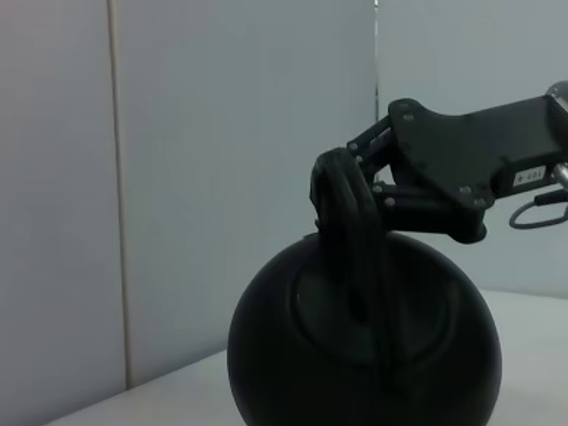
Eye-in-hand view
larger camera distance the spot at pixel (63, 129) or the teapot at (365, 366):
spot at pixel (63, 129)
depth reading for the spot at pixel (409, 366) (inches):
14.4
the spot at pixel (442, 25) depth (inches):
36.1
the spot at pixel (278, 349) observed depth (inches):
14.9
